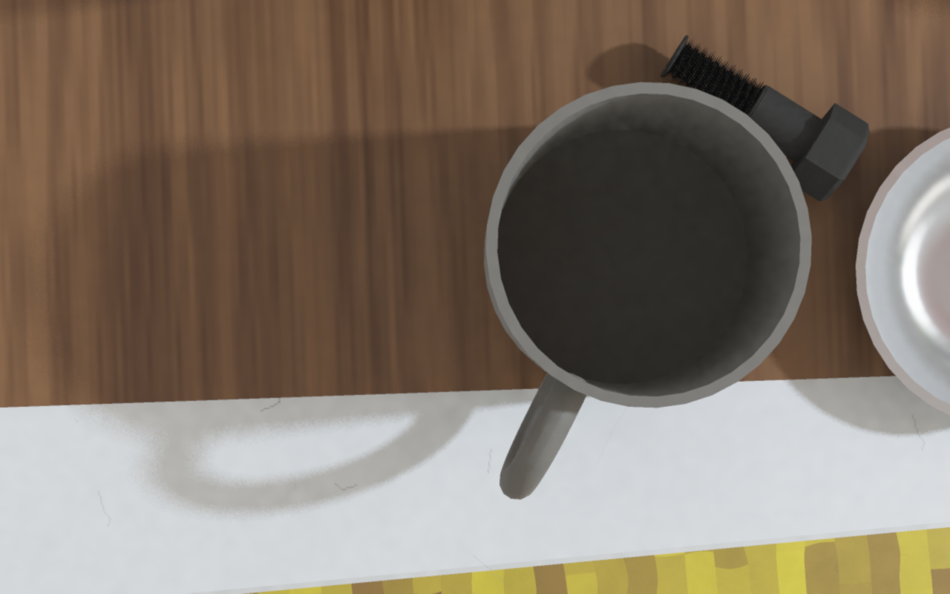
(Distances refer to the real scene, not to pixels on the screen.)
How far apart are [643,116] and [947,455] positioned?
151 millimetres

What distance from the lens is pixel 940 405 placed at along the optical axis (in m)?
0.586

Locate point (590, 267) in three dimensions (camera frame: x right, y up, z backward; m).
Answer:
(0.037, 0.009, -0.606)

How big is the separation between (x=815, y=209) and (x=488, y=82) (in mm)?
112

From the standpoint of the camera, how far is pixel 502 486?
0.543m

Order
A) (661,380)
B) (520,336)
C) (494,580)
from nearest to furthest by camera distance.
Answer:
(520,336) → (661,380) → (494,580)

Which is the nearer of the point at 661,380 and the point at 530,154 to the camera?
the point at 530,154

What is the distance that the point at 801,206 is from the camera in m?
0.508

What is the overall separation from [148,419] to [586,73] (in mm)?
178

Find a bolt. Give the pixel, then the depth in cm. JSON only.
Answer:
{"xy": [782, 118], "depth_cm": 59.0}

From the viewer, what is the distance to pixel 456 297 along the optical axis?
61.0cm

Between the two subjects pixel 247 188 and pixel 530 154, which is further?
pixel 247 188

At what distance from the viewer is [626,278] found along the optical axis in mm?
606

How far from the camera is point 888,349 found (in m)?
0.586

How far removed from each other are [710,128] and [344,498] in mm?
169

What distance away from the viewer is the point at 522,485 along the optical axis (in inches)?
20.91

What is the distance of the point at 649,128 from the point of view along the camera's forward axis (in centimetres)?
59.5

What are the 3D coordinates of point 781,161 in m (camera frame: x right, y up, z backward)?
(0.081, 0.036, -0.508)
